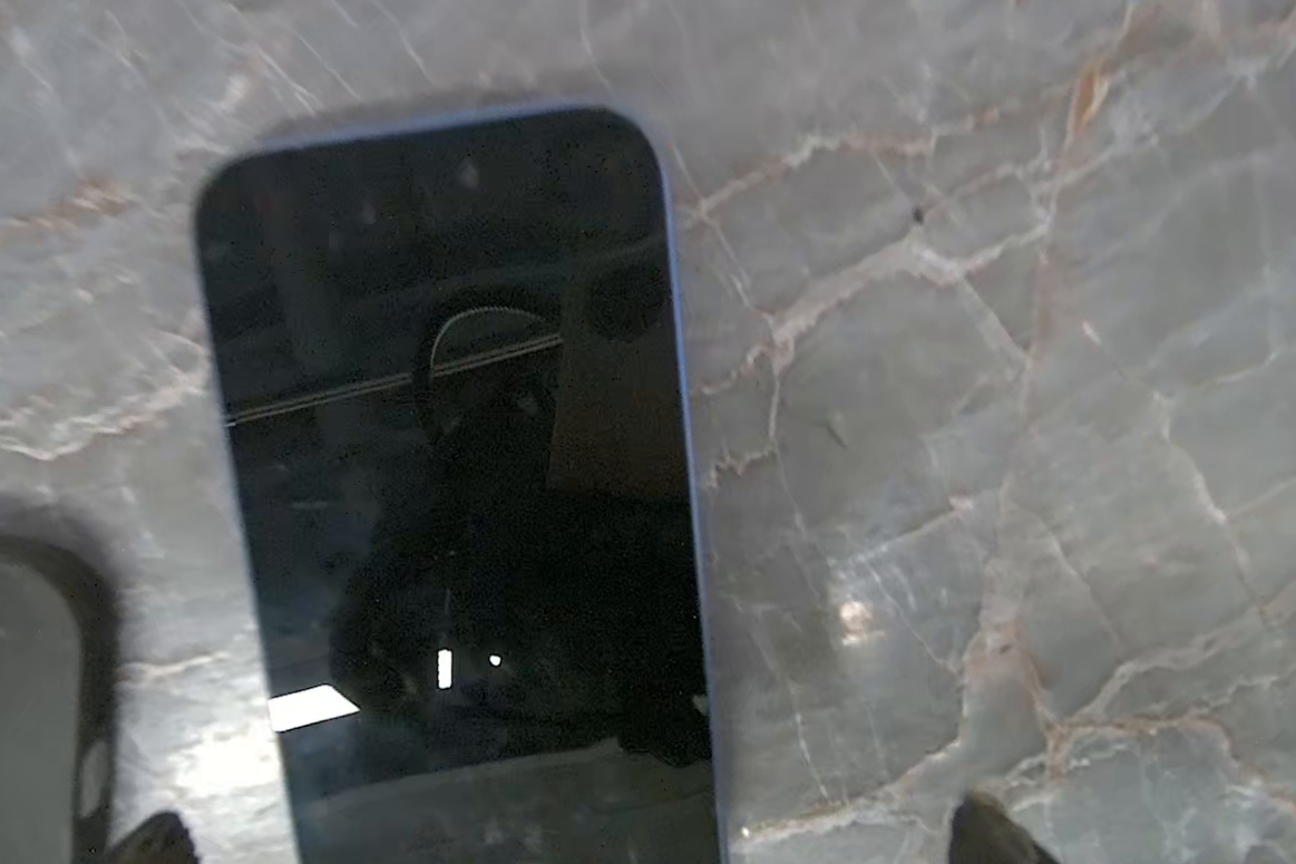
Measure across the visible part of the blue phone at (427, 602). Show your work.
Real span ≈ 7.0 cm
Opposite edges: (257, 618), (698, 579)
Span in pixels = sqrt((698 - 257)^2 + (618 - 579)^2) = 443 px
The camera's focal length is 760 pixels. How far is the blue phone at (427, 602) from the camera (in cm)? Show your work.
Distance from the camera = focal length * real span / span in pixels = 760 * 7.0 / 443 = 12.0 cm
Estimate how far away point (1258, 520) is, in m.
0.118
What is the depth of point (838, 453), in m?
0.120
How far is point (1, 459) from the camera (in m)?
0.127
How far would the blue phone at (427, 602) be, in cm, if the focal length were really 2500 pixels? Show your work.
Distance from the camera = focal length * real span / span in pixels = 2500 * 7.0 / 443 = 39.5 cm
